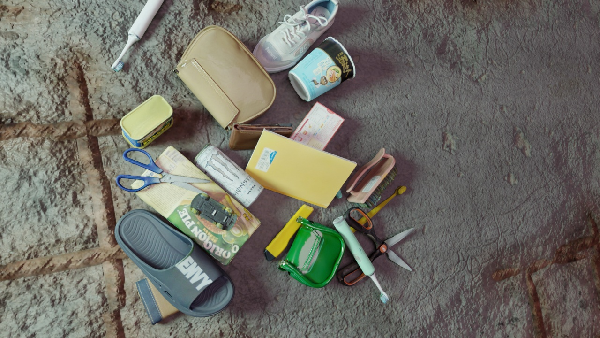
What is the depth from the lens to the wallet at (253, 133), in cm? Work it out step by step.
Opposite edges: (230, 135), (291, 135)
Real size across the line of sight ≈ 12.7 cm
Apparent size = 291 - 230 = 61 px
Focal length ≈ 430 px
Distance = focal length × real size / apparent size = 430 × 12.7 / 61 = 89.5 cm
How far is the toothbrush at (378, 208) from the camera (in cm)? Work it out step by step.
Opposite edges: (351, 230), (405, 186)
Real size across the line of sight ≈ 16.2 cm
Apparent size = √((405 - 351)² + (230 - 186)²) = 70 px
Distance = focal length × real size / apparent size = 430 × 16.2 / 70 = 99.5 cm
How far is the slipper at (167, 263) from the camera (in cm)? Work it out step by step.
Opposite edges: (124, 214), (221, 311)
Real size across the line of sight ≈ 25.4 cm
Apparent size = √((221 - 124)² + (311 - 214)²) = 137 px
Distance = focal length × real size / apparent size = 430 × 25.4 / 137 = 79.7 cm
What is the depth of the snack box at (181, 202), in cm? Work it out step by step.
Opposite edges: (155, 162), (249, 237)
Real size across the line of sight ≈ 24.1 cm
Apparent size = √((249 - 155)² + (237 - 162)²) = 120 px
Distance = focal length × real size / apparent size = 430 × 24.1 / 120 = 86.4 cm
